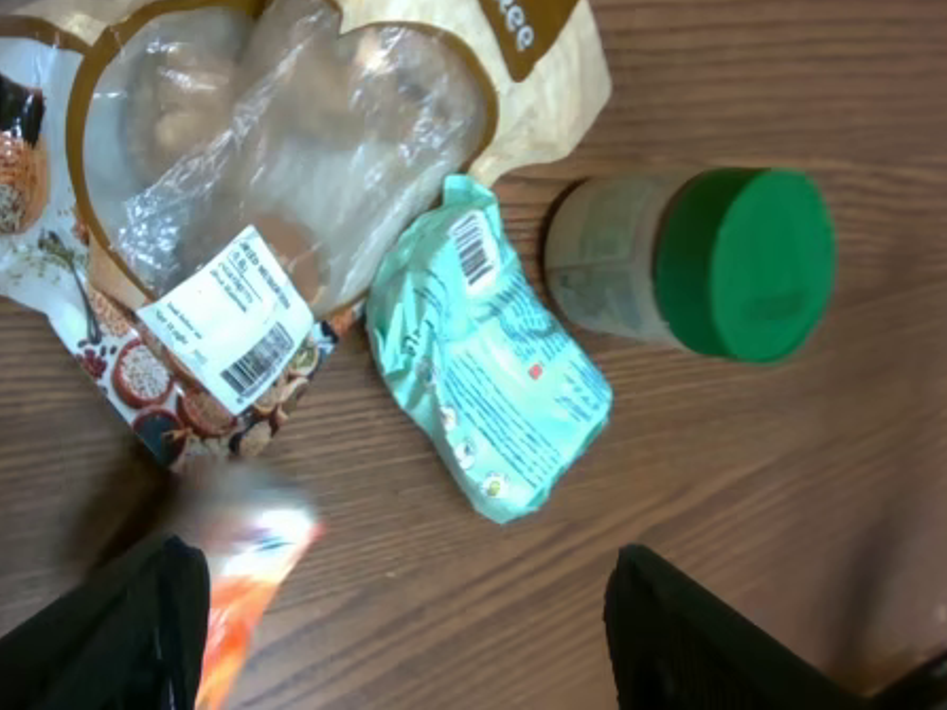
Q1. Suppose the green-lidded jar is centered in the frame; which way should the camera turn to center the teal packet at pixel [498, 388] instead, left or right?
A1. Left.

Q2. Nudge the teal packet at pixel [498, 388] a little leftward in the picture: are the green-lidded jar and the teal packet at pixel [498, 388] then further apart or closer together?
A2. Further apart.

